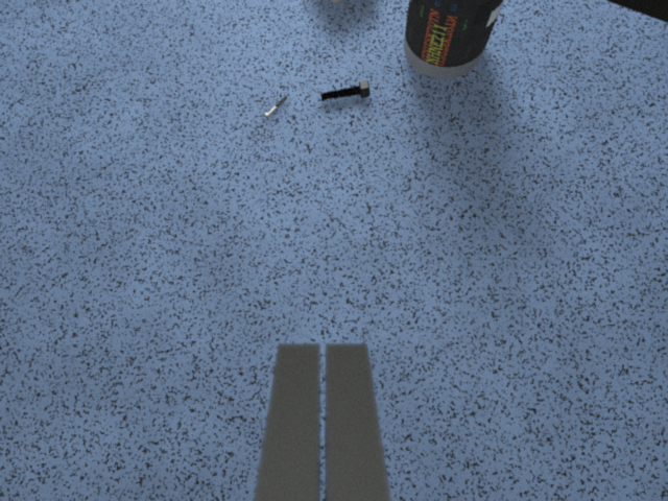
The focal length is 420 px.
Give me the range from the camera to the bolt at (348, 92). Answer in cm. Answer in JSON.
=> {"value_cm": 35.2}
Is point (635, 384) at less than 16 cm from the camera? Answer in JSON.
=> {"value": false}
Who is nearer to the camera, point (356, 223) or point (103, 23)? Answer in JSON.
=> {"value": "point (356, 223)"}
